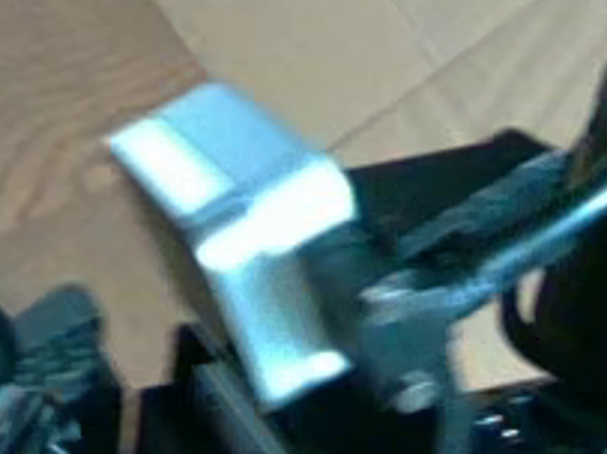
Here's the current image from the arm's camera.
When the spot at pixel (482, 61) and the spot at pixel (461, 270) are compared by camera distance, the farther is the spot at pixel (482, 61).
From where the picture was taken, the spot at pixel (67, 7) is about 75.3 cm away.
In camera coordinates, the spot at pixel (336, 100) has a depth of 86.1 cm.
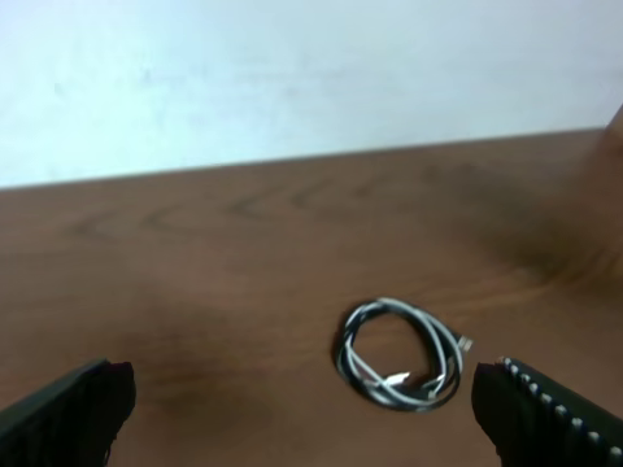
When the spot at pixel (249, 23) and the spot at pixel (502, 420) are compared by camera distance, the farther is the spot at pixel (249, 23).
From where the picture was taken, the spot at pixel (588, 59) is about 78.8 cm away.
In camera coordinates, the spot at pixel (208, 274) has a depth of 50.3 cm.
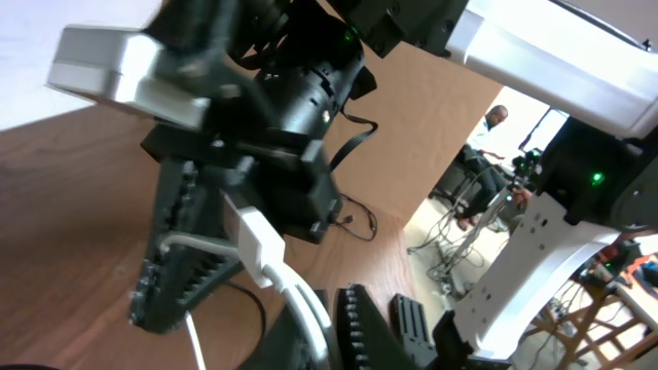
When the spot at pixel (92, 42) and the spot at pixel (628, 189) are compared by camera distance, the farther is the spot at pixel (628, 189).
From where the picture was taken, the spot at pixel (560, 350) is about 230.0 cm away.
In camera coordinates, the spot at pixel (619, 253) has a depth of 150.1 cm.
